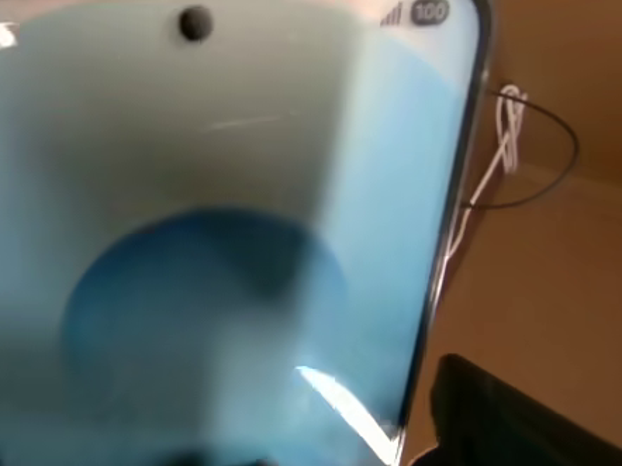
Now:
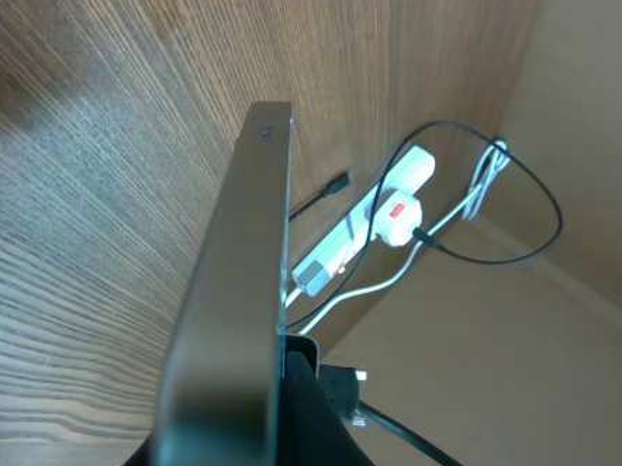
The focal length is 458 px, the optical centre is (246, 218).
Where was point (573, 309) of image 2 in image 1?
out of view
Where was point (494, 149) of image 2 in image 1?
[505, 99]
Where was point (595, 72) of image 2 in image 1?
out of view
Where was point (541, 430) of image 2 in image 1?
out of view
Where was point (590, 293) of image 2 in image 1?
out of view
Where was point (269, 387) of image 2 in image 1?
on the gripper
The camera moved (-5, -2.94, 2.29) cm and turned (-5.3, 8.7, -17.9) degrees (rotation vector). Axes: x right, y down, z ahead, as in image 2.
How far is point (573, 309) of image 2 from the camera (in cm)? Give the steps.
Same point in image 1: out of view, so can't triangulate
Estimated depth ≈ 77.9 cm
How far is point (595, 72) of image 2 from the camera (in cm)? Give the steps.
Same point in image 1: out of view, so can't triangulate
Estimated depth ≈ 50.5 cm
